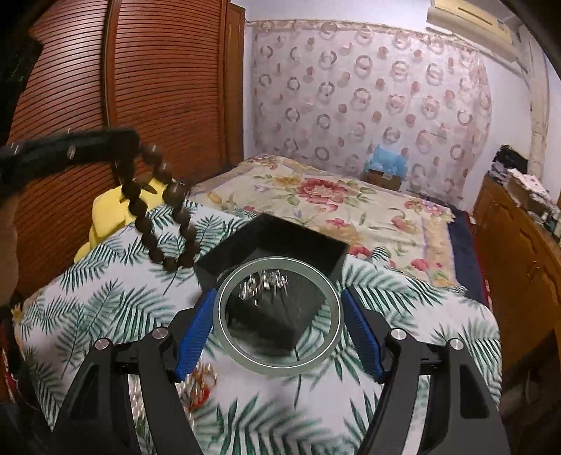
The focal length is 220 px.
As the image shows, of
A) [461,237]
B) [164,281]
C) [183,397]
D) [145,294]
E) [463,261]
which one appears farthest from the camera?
[461,237]

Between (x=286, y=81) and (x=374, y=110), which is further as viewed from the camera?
(x=286, y=81)

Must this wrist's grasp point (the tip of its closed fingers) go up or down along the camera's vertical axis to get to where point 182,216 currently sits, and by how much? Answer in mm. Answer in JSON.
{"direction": "up", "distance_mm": 50}

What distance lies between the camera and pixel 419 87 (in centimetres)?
118.9

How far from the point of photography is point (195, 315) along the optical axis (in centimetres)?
8.7

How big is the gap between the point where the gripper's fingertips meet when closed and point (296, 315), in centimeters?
11.5

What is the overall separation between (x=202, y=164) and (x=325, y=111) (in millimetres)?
1265

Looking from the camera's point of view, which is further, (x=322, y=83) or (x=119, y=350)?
(x=322, y=83)

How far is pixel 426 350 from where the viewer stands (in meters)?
0.062

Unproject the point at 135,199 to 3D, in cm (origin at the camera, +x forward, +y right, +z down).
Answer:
(11.1, -8.9, -2.3)

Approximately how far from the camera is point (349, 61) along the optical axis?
4.394 ft

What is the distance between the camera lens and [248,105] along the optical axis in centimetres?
197.1

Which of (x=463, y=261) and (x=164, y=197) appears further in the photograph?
(x=463, y=261)

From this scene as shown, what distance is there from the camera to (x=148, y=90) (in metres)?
0.658

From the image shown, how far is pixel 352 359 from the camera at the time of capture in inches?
7.31

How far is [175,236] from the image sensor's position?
13.58 inches

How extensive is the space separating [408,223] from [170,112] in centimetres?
127.4

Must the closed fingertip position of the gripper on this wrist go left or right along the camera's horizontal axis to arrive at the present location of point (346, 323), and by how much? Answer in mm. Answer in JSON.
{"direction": "right", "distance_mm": 33}

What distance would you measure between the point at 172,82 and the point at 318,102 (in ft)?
4.511

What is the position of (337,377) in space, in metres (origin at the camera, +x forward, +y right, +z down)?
(0.171, 0.056, 0.137)

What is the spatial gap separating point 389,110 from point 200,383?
205.5cm

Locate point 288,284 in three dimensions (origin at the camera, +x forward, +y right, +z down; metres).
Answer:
(0.265, 0.011, 0.059)

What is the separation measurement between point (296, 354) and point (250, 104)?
235.2cm

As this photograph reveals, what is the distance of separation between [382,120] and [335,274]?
188.3 cm

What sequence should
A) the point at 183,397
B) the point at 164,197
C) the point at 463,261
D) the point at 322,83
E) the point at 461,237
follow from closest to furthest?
the point at 164,197, the point at 183,397, the point at 463,261, the point at 461,237, the point at 322,83

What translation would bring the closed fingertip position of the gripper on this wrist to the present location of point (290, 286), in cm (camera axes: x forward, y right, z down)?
(13.3, 1.3, 2.5)

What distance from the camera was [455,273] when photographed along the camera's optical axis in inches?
24.95
